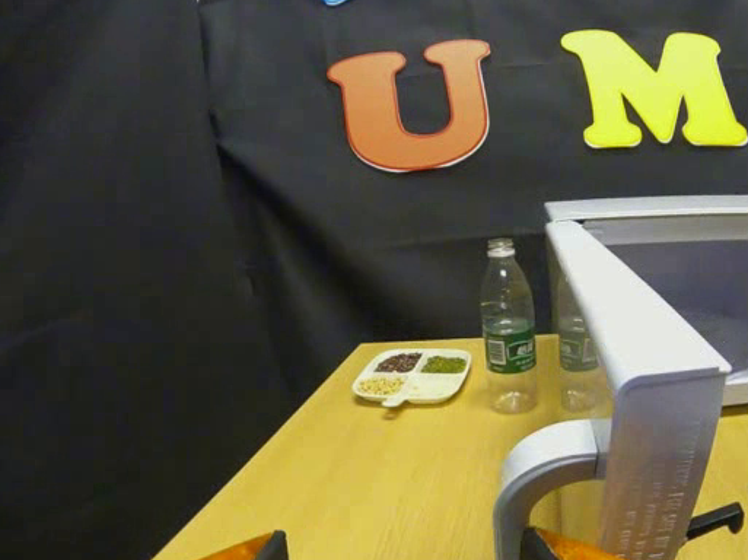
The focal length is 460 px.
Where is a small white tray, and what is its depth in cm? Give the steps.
Location: (429, 387)
Edge pixels: (357, 375), (467, 375)
Apparent size = 467 - 357 = 110 px
True size ≈ 15.1 cm
Depth = focal length × true size / apparent size = 460 × 15.1 / 110 = 63.1 cm
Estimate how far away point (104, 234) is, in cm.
61.4
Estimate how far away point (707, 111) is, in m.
0.648
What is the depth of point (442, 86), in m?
0.720
